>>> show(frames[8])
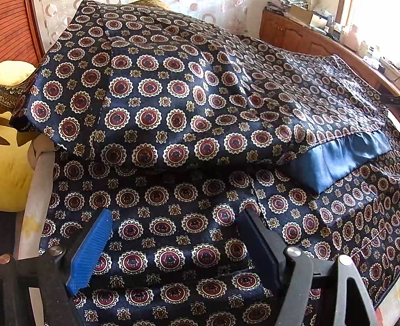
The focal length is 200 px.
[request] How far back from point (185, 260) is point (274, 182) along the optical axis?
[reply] 4.0 cm
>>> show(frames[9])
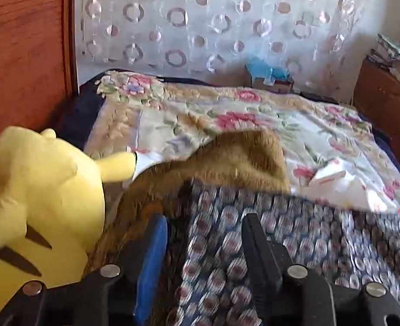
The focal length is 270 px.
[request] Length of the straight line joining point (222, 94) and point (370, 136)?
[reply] 72.7 cm
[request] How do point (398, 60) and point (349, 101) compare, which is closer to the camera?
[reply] point (398, 60)
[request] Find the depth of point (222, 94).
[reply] 116.7 cm
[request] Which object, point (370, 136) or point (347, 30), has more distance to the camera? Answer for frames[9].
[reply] point (347, 30)
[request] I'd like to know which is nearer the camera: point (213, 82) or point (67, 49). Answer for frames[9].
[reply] point (67, 49)
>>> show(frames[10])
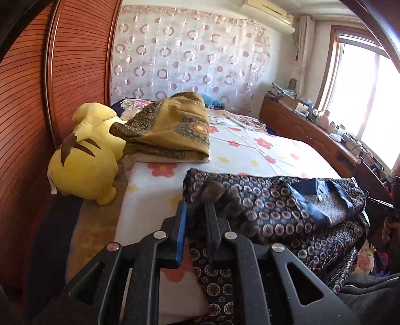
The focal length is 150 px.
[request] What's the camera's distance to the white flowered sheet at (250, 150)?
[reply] 36.8 cm
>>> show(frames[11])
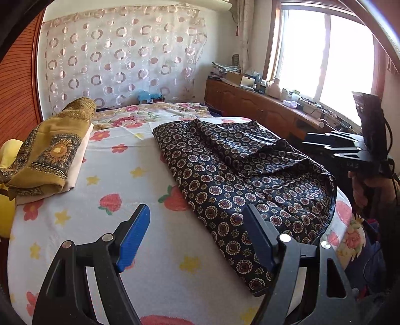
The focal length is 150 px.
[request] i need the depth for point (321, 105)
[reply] 105.0 cm
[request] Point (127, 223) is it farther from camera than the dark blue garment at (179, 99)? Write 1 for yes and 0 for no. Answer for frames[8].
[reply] 0
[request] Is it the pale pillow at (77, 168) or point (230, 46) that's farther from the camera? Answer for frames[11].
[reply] point (230, 46)
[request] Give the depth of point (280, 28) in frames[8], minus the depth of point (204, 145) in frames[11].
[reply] 119.5 cm
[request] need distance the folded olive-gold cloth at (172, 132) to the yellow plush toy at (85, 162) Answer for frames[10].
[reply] 27.2 cm
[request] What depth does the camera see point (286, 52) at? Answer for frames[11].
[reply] 116.5 cm
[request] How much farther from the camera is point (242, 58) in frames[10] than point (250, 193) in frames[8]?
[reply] 144.5 cm
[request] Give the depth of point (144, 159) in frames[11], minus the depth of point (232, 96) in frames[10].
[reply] -164.5 cm
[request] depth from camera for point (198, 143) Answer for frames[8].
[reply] 11.9 cm
